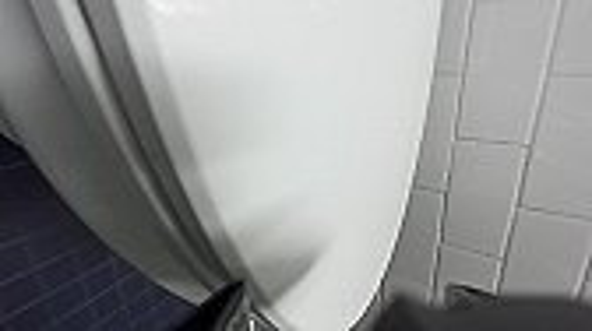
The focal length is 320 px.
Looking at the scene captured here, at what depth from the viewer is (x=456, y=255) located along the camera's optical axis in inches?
18.95

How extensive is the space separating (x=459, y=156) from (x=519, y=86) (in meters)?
0.109

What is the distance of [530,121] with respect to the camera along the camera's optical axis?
381 mm

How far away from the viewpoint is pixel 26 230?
1.519 feet

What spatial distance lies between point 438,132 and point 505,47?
0.408ft

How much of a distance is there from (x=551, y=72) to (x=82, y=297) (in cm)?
75.9

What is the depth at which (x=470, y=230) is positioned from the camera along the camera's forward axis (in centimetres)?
45.9

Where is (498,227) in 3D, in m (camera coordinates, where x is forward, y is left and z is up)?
(0.437, -0.288, -0.074)

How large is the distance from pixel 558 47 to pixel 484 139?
12.3 cm

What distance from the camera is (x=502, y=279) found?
0.455m

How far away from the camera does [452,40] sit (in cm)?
40.3

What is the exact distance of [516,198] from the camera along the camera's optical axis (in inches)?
16.28

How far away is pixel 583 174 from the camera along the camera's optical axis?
1.200 feet

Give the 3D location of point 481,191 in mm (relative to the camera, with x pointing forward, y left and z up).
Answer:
(436, -262, -25)

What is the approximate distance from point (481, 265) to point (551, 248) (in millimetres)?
90

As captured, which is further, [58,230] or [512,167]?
[58,230]

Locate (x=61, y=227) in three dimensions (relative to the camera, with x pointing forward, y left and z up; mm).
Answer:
(502, 367, -85)

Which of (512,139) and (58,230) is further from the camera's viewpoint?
(58,230)

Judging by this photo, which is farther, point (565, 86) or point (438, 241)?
point (438, 241)

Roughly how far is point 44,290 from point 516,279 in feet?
2.328

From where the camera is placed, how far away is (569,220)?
388mm
